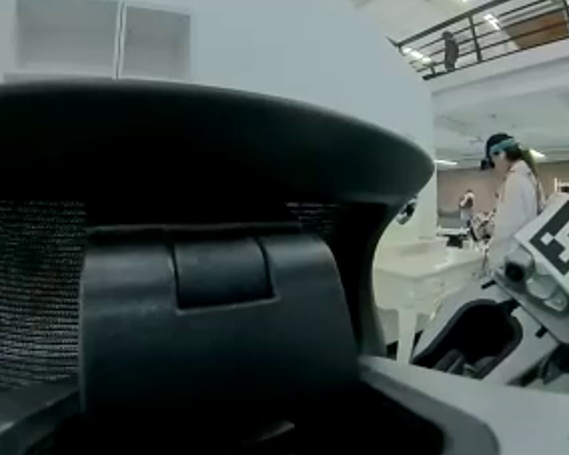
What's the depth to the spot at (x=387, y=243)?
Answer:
Maybe 1929 millimetres.
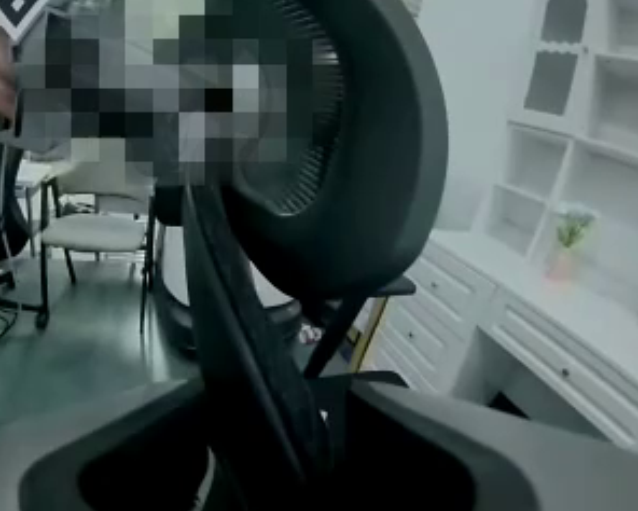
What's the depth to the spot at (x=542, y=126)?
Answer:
Maybe 1071 millimetres.
